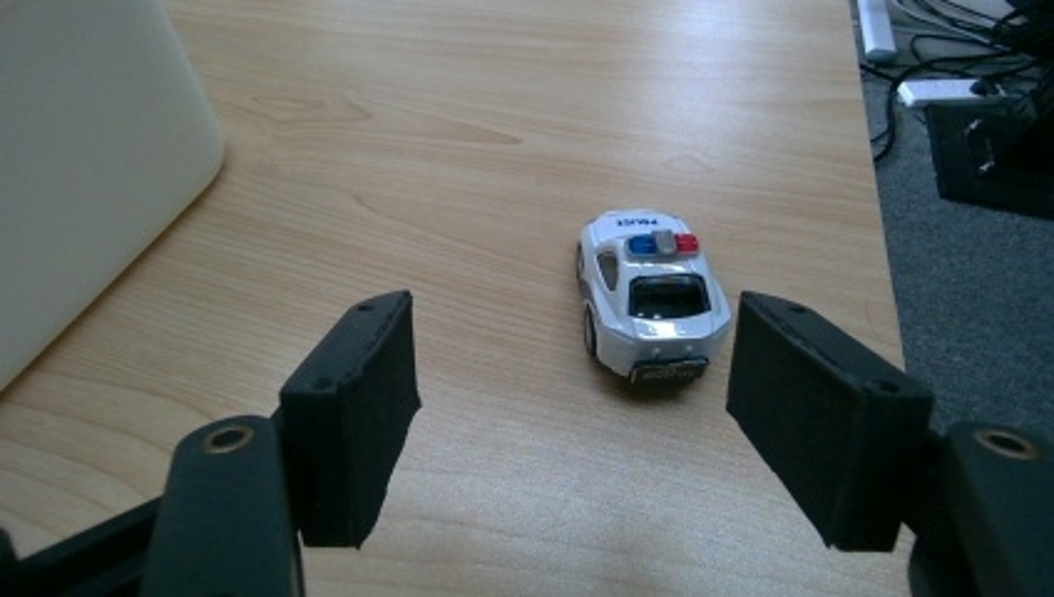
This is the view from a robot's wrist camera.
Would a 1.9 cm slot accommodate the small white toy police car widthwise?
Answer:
no
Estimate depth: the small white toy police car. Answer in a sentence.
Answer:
Seen from the camera, the small white toy police car lies at a depth of 15.7 cm.
